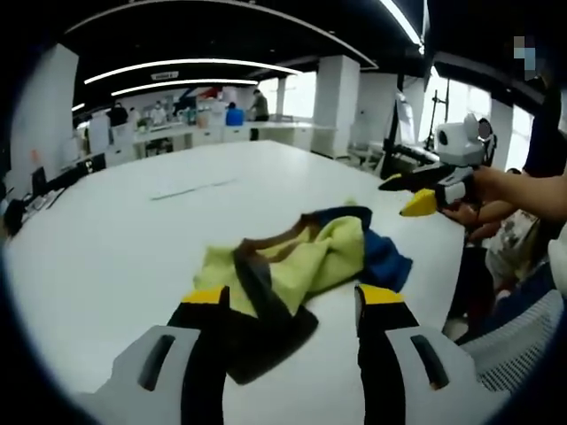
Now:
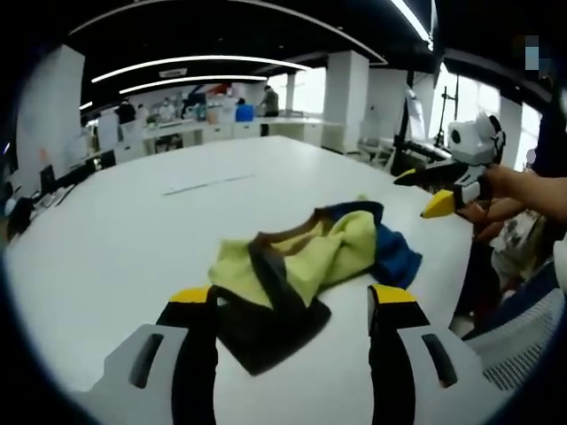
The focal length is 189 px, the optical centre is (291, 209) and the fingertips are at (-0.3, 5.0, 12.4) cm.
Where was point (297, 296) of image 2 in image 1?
[282, 305]
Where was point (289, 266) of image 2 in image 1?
[274, 274]
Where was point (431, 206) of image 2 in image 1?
[411, 204]
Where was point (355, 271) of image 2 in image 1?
[344, 277]
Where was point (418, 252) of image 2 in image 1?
[408, 257]
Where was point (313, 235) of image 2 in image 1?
[299, 241]
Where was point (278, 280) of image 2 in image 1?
[263, 288]
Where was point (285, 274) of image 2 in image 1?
[270, 282]
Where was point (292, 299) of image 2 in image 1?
[278, 308]
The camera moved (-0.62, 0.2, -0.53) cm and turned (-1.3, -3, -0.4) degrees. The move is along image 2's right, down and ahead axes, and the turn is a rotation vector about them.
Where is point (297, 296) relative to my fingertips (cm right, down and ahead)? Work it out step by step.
In image 1: (282, 305)
Lens distortion: small
Corrected for the turn = (282, 305) rotated by (1.3, 3, 0.4) degrees = (291, 300)
Parallax in x = 291 - 297 = -6 px, too small to triangulate
Depth by eye ≈ 17.8 cm
Right of the camera ≈ 0.7 cm
Down from the camera ≈ 8.9 cm
From the fingertips = (right, down, depth) - fingertips = (0.7, 8.9, 17.8) - (-0.3, 5.0, 12.4) = (1.0, 3.9, 5.4) cm
Between the fingers? no
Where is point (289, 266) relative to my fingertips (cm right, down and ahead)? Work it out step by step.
In image 1: (274, 274)
Lens distortion: small
Corrected for the turn = (274, 274) rotated by (1.3, 3, 0.4) degrees = (284, 269)
Parallax in x = 284 - 289 = -5 px, too small to triangulate
Depth by eye ≈ 21.4 cm
Right of the camera ≈ -0.2 cm
Down from the camera ≈ 6.8 cm
From the fingertips = (right, down, depth) - fingertips = (-0.2, 6.8, 21.4) - (-0.3, 5.0, 12.4) = (0.1, 1.8, 9.0) cm
Between the fingers? no
